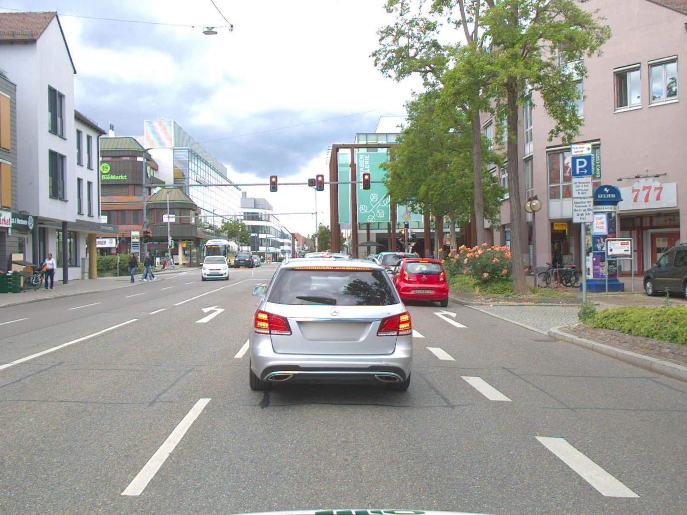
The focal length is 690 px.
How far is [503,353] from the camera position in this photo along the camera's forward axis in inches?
442

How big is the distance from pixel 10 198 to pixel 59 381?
2517 cm

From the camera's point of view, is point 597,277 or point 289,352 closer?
point 289,352

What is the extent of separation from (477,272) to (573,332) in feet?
41.0

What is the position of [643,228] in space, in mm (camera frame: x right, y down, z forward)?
(17058, -1547, 39629)

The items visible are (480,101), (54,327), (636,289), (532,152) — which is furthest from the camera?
(532,152)

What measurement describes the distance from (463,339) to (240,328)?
15.4ft

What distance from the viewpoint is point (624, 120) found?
3722 centimetres

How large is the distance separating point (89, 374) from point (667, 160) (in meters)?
34.0

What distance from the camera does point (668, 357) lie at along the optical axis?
32.9 ft

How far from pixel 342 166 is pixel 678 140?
4440cm

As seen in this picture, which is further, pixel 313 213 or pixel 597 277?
pixel 313 213

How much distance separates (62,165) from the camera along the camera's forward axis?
37.5 meters

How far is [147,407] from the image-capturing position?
22.8 feet

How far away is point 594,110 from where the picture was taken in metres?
38.4

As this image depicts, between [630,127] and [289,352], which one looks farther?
[630,127]

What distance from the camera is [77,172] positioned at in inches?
1827

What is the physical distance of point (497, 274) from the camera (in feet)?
86.1

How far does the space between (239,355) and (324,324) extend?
12.4 feet

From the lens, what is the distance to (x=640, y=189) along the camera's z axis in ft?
120

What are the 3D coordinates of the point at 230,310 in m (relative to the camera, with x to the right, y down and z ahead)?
(-3.08, 1.36, 18.78)

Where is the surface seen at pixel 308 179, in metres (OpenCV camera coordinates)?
(-2.27, -4.91, 45.60)

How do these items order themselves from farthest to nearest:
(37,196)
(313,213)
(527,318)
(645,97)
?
(313,213) → (645,97) → (37,196) → (527,318)
